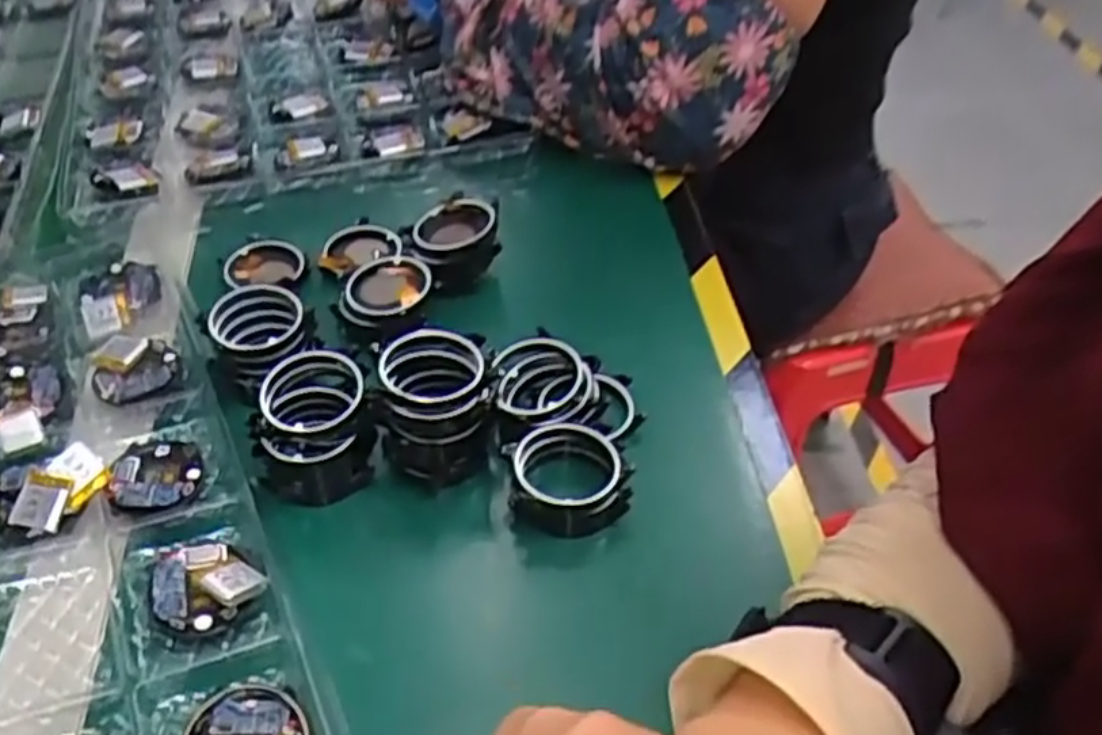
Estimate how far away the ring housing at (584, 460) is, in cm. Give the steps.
Edges: (510, 471), (633, 471)
Actual span ≈ 5.4 cm
Span in pixels = 633 − 510 = 123 px
Focal length ≈ 940 px
Distance = focal length × actual span ÷ span in pixels = 940 × 5.4 ÷ 123 = 41.3 cm
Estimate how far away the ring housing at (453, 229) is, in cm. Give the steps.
Edges: (409, 233), (497, 233)
Actual span ≈ 4.9 cm
Span in pixels = 497 − 409 = 88 px
Distance = focal length × actual span ÷ span in pixels = 940 × 4.9 ÷ 88 = 52.3 cm
